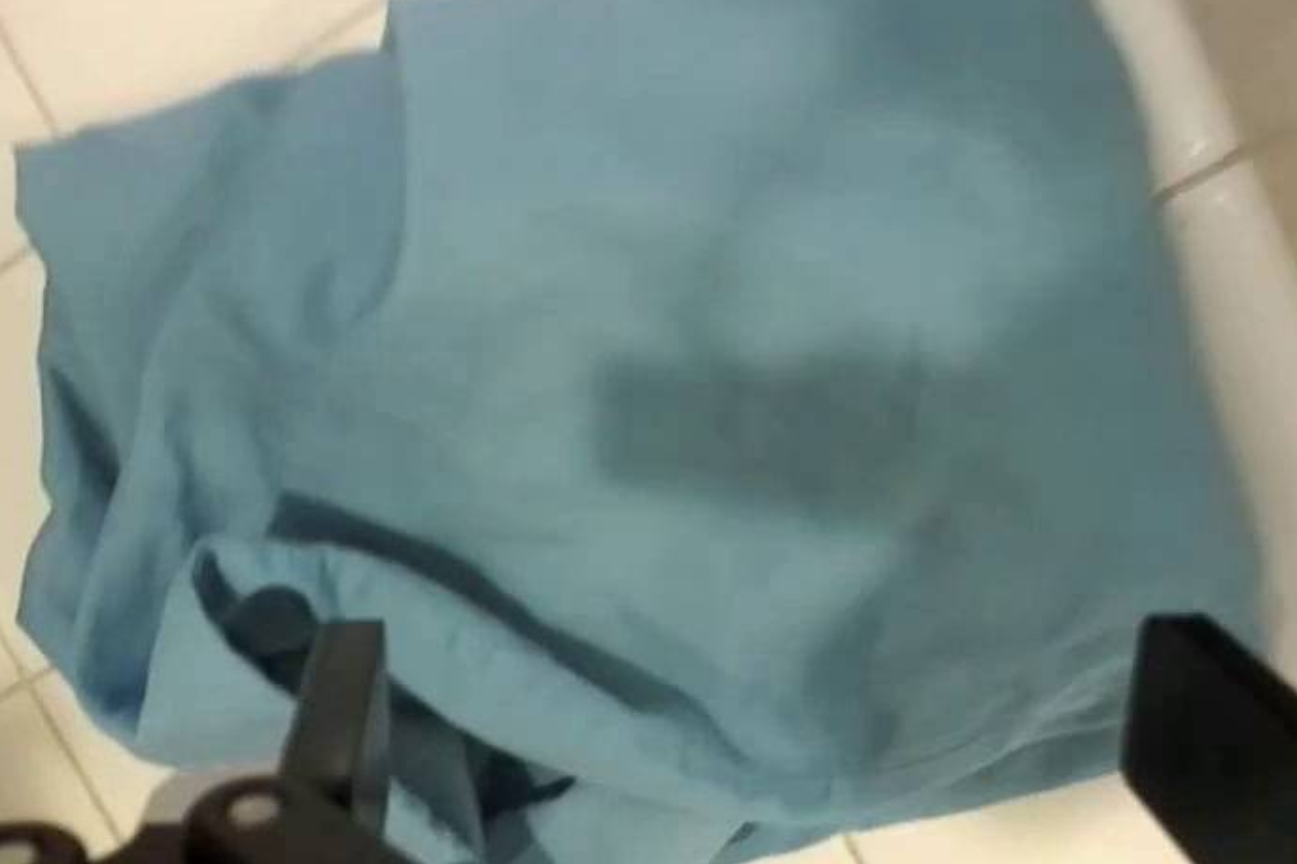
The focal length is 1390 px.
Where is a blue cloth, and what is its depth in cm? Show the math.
Pixel: (619, 348)
Edge pixels: (23, 615), (1158, 225)
Apparent span = sqrt((1158 - 23)**2 + (615 - 225)**2) = 1200 px
Real span ~ 29.4 cm
Depth = focal length * real span / apparent span = 1390 * 29.4 / 1200 = 34.1 cm
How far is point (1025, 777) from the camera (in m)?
0.345
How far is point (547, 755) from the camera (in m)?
0.331
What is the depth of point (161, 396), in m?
0.329
